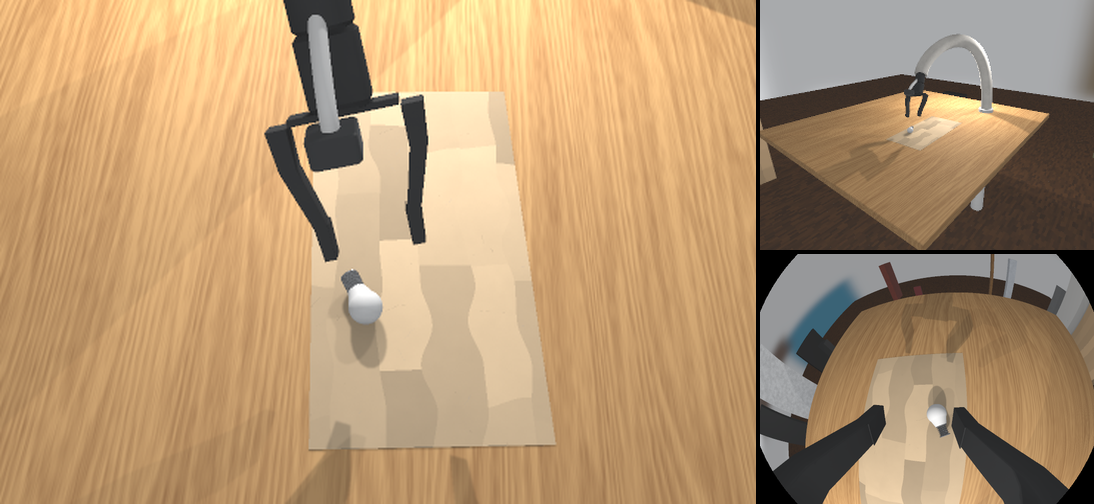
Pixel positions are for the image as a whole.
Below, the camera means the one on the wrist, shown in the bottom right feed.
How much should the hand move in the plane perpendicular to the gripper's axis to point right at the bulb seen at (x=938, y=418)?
Right: 2.5 centimeters and down: 3.0 centimeters.
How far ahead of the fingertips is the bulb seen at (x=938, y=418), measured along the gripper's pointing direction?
Approximately 4.5 centimeters.
